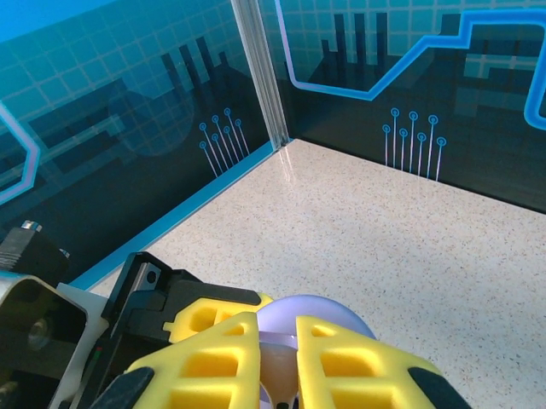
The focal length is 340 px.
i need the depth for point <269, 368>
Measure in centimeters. Looks like 8.3 centimeters.
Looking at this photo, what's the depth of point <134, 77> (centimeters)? I'd estimate 63.3 centimeters.
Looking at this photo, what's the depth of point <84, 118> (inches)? Looks like 23.7 inches.
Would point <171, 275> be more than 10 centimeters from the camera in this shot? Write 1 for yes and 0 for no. 1
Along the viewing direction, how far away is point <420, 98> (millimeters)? Approximately 575 millimeters.
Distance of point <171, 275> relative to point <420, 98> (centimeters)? 55.6 centimeters
